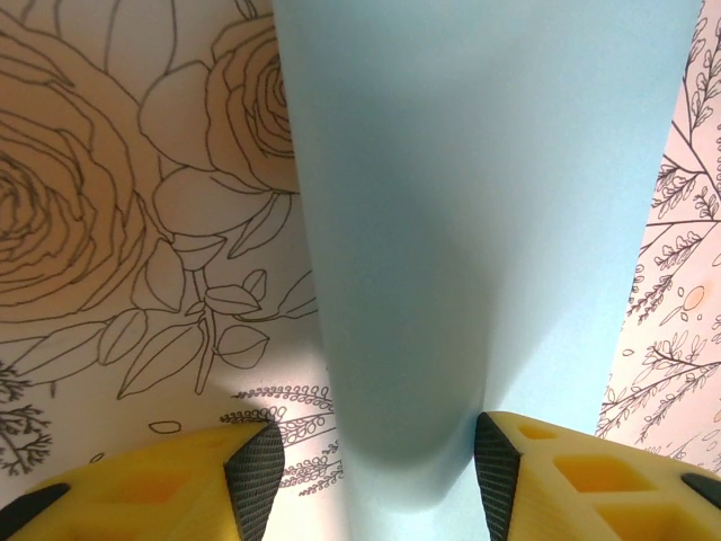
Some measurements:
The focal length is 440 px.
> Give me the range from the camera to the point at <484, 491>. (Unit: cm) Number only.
8.7
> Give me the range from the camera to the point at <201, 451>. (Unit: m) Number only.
0.073
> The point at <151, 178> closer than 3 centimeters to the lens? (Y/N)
N
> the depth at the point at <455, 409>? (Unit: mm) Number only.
103
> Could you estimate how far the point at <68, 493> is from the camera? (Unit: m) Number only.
0.061
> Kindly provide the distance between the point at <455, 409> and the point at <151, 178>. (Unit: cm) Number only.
8.1
